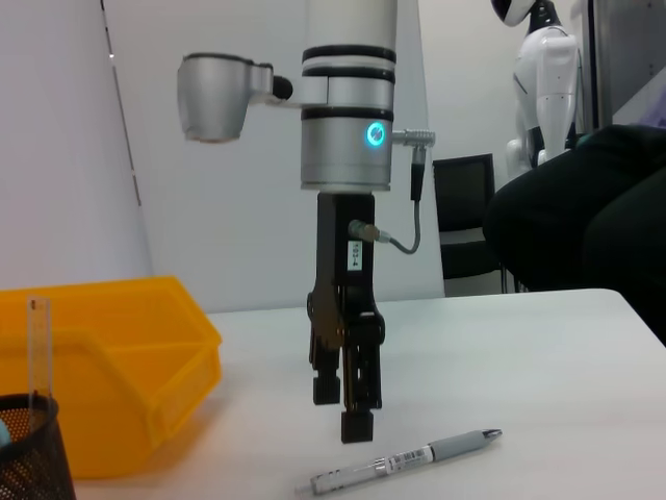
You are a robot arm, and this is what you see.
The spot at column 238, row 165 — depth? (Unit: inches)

The depth is 32.8 in.

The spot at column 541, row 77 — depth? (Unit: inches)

69.9 in or so.

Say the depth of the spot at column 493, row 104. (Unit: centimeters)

I'd estimate 245.9 cm.

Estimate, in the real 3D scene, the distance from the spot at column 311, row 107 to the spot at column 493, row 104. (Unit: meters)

About 2.241 m.

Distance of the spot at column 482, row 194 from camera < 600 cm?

yep

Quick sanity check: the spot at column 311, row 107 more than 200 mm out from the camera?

yep

